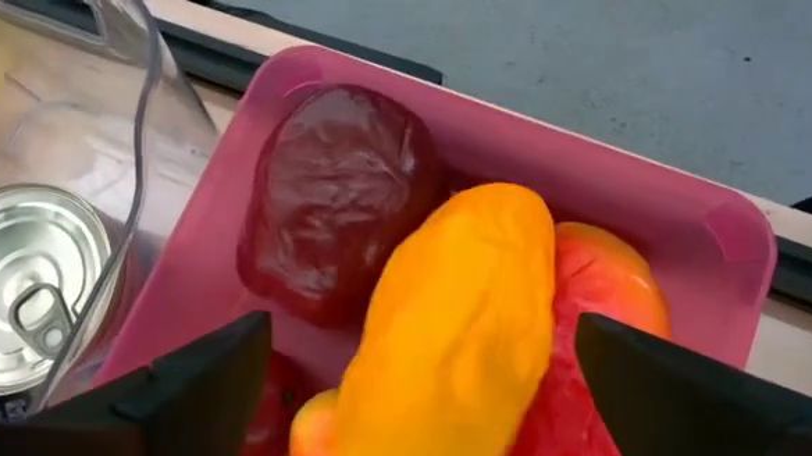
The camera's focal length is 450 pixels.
Prompt: Give the end-effector-frame move to the red fruit near x=569, y=406, all three parts.
Response: Estimate: 1.9 in right, 1.6 in down and 0.9 in forward.

Prompt: Give the end-effector-frame move to the orange-yellow pepper near x=459, y=334, all three parts.
Response: Estimate: 0.4 in right, 0.3 in down and 0.4 in forward.

